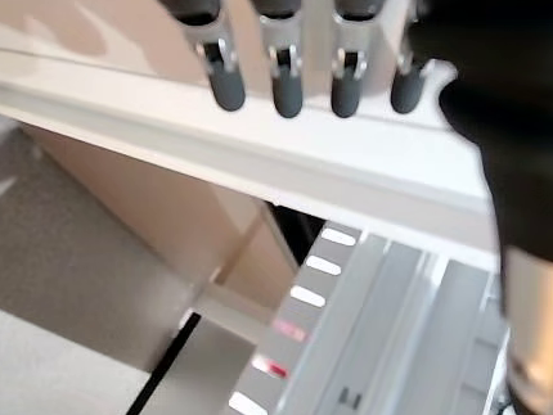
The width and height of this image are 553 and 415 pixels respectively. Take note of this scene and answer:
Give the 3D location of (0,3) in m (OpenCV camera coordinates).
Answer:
(-0.189, -0.141, 0.313)

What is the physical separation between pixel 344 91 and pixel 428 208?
0.076m

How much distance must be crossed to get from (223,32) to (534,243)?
10.5 centimetres

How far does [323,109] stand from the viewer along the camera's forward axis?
0.639 ft

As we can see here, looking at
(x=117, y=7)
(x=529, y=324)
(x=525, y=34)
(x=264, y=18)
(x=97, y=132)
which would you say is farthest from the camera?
(x=97, y=132)

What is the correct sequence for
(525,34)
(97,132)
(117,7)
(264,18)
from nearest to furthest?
1. (525,34)
2. (264,18)
3. (117,7)
4. (97,132)

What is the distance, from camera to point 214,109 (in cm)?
25.6

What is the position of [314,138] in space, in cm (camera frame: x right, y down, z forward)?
(2.1, -3.7, 21.7)

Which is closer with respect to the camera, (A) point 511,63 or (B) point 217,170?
(A) point 511,63

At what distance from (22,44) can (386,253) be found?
32.3 centimetres

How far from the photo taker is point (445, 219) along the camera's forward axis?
0.186 m

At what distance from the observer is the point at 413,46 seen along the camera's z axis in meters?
0.067

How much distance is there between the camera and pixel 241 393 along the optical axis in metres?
0.276

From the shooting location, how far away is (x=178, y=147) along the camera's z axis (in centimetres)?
28.9

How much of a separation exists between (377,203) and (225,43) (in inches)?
4.39

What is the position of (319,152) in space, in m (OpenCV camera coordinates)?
(0.024, -0.031, 0.223)

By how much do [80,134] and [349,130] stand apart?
0.834 feet

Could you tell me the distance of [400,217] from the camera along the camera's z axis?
7.70 inches

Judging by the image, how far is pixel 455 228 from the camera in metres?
0.181

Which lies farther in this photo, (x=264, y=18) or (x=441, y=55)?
(x=264, y=18)

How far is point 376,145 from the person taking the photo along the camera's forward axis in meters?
0.193

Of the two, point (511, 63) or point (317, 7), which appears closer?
point (511, 63)

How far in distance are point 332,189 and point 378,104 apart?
0.060m
